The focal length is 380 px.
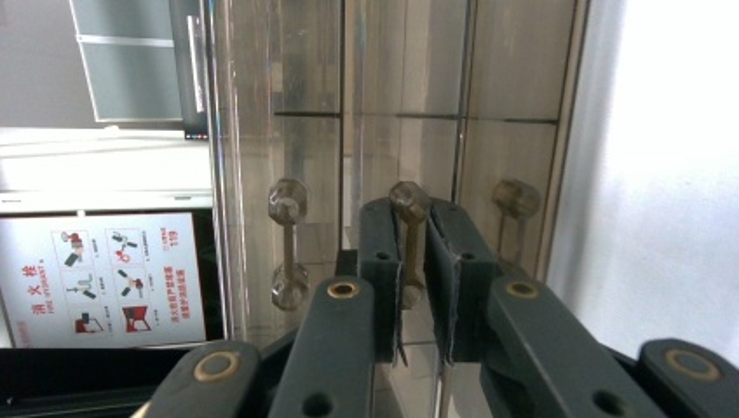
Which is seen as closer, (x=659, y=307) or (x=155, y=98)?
(x=659, y=307)

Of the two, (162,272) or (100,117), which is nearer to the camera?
(162,272)

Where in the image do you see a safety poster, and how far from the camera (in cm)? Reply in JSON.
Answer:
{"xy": [105, 279], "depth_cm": 129.1}

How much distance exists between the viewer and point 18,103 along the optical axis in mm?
1591

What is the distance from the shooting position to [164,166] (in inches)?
49.75

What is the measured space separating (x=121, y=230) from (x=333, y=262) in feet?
4.69

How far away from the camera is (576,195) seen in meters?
0.12

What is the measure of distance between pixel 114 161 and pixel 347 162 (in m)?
1.44

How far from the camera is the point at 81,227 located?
123.3 centimetres

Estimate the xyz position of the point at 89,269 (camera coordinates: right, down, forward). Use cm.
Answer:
(-95.1, 20.3, 127.2)

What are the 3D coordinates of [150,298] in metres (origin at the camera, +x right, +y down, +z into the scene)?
(-0.781, 0.319, 1.338)

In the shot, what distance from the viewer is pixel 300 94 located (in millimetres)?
96

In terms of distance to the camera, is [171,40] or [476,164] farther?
[171,40]

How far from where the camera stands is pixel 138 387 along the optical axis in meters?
1.27

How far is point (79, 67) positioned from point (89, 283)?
0.95 m

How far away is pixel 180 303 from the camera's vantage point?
1.37 meters

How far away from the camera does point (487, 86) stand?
3.47 inches

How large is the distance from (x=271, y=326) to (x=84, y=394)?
1549 millimetres
